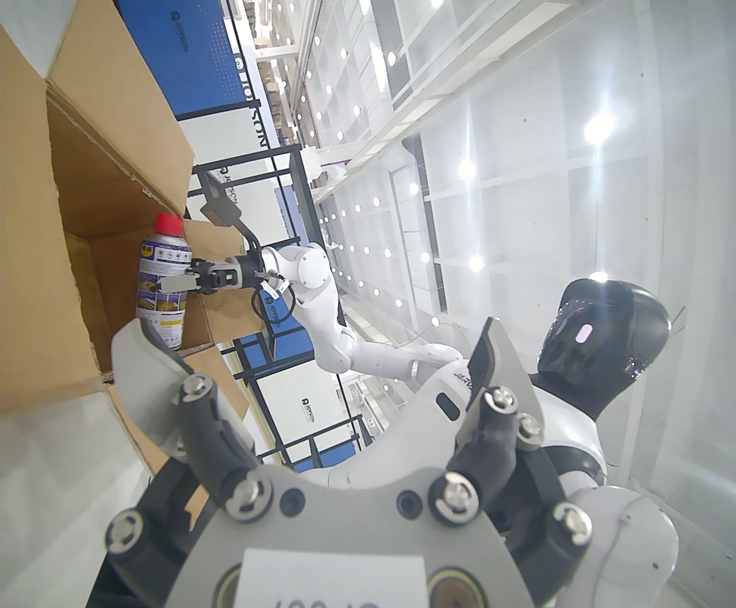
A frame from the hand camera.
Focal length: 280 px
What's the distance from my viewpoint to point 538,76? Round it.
~270 centimeters.
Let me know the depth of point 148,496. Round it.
~7 centimeters.
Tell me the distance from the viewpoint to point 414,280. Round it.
~594 centimeters.
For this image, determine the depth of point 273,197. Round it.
~289 centimeters.
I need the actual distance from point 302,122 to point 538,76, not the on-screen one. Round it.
~556 centimeters.
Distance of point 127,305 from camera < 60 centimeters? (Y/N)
Y.
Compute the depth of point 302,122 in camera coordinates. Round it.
~668 centimeters.
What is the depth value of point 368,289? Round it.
~747 centimeters.
